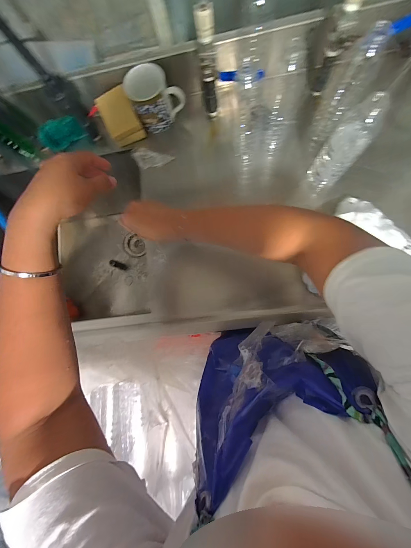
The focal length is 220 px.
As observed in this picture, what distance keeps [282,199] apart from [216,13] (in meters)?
0.470

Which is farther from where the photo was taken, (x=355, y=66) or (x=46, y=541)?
(x=355, y=66)

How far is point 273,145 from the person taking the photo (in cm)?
53.5

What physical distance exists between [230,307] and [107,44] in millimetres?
869

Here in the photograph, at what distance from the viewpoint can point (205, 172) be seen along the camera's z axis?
24.50 inches

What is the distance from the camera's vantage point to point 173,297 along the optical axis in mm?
815

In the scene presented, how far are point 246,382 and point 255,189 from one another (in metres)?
0.540

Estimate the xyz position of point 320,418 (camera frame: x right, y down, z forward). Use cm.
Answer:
(9.7, 12.2, 18.8)

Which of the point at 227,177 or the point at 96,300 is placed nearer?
the point at 227,177

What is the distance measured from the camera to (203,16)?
0.367 meters

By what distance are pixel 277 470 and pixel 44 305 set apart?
262mm

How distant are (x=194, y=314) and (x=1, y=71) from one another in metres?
0.828

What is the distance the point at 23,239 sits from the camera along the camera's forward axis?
0.733 feet

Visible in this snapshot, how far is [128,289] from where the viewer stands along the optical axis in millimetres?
922

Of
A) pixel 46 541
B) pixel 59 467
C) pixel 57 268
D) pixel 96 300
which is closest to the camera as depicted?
pixel 46 541

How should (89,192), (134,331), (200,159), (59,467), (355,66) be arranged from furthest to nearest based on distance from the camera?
(134,331) > (200,159) > (355,66) > (89,192) > (59,467)

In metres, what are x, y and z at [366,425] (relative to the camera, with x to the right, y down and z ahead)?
(0.121, 0.114, 0.168)

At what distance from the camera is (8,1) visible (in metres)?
0.464

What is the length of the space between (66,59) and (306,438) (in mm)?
847

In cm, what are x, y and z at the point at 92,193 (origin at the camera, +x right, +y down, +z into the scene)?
(-14.5, -10.4, 28.7)

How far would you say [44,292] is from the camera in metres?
0.238

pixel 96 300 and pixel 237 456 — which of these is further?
pixel 96 300

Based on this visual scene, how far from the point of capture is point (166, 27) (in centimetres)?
50.2
